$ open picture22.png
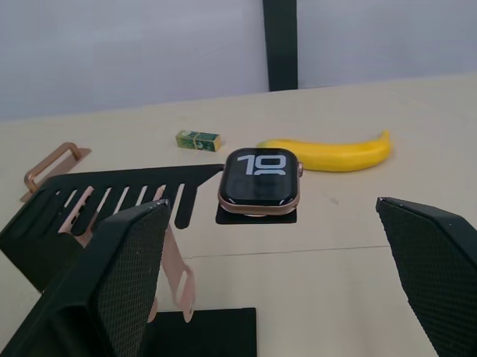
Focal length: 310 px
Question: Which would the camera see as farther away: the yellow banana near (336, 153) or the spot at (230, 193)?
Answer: The yellow banana near (336, 153)

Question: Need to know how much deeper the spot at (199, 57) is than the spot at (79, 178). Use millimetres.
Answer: 576 millimetres

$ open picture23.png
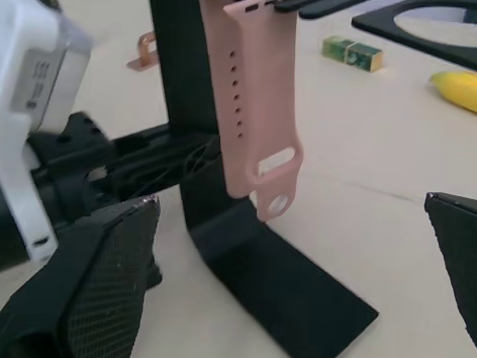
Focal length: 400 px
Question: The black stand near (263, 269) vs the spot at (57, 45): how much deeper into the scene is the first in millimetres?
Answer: 121 millimetres

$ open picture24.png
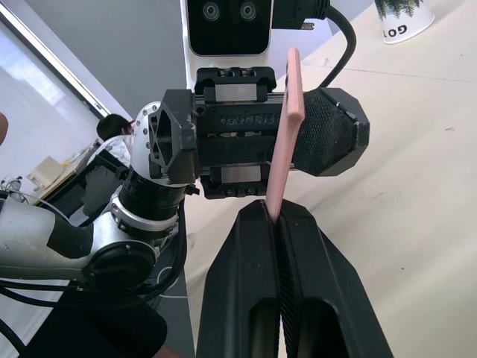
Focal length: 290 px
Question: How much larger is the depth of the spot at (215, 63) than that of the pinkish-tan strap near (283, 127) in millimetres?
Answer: 79 millimetres

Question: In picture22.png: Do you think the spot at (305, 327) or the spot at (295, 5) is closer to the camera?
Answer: The spot at (305, 327)

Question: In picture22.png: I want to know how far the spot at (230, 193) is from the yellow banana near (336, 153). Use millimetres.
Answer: 284 millimetres

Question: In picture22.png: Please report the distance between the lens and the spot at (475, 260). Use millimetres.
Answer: 63 millimetres

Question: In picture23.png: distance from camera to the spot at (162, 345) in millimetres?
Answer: 223 millimetres

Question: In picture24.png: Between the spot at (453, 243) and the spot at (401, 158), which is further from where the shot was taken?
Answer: The spot at (401, 158)

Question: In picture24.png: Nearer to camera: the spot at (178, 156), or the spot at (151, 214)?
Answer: The spot at (178, 156)

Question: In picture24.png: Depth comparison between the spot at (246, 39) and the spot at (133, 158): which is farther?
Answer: The spot at (133, 158)

